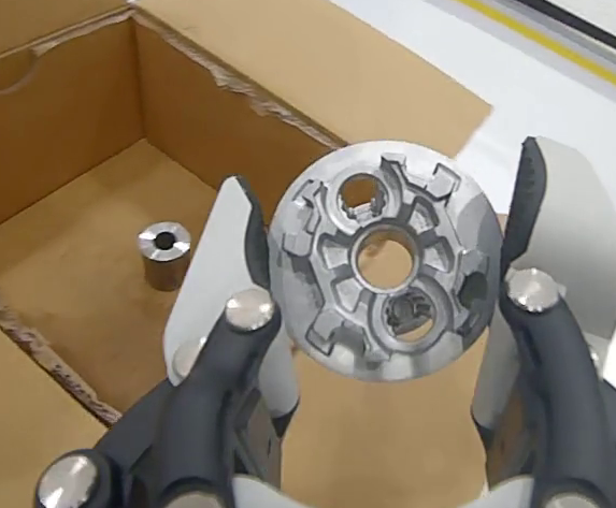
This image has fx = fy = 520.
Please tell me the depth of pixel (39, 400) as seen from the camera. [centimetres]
27.0 centimetres
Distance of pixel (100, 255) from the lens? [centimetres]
48.3 centimetres
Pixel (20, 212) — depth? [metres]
0.493 metres
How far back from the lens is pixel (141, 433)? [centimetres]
9.1 centimetres
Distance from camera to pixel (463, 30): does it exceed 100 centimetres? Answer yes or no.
yes
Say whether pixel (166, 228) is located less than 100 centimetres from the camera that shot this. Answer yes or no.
yes
